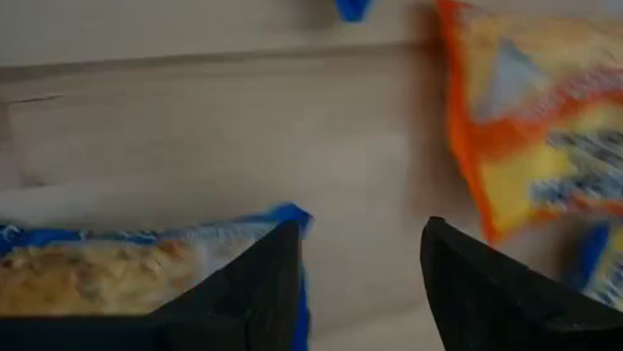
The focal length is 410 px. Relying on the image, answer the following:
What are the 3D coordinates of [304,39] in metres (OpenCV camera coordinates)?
(-0.003, -0.062, 0.187)

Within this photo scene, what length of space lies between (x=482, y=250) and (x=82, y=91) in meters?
0.157

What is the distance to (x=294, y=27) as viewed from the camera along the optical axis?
0.606 feet

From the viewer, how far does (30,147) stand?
16.0cm

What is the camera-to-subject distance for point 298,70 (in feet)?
0.616

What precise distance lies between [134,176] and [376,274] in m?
0.127

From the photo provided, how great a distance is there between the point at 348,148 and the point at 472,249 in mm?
122

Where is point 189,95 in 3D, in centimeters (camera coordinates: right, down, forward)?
(-5.2, -3.4, 17.5)

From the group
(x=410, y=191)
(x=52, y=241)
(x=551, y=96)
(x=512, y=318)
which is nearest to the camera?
(x=512, y=318)

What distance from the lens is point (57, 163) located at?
164mm

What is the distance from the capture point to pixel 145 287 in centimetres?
14.0

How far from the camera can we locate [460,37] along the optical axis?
18.1 cm

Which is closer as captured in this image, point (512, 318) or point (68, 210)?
point (512, 318)

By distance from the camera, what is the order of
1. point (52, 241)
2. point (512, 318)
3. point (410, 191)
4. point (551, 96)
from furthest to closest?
1. point (410, 191)
2. point (551, 96)
3. point (52, 241)
4. point (512, 318)

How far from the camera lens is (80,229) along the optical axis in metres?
0.169

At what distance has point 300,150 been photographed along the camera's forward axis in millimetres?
193

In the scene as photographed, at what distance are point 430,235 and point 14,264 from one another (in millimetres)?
136

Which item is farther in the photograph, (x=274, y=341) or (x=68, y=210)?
(x=68, y=210)

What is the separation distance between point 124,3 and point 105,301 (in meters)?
0.113

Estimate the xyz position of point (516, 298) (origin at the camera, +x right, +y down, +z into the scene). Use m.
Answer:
(0.032, 0.019, 0.062)

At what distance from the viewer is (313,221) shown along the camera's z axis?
19.8 cm

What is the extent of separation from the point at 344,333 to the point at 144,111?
0.146 m

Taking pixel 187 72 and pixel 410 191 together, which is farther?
pixel 410 191
